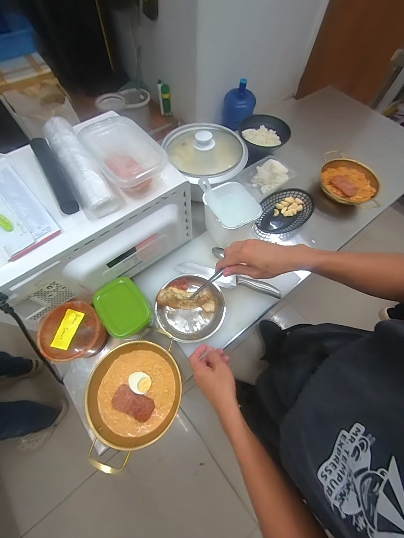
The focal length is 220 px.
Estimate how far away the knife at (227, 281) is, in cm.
57.9
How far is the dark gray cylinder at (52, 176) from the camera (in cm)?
42.1
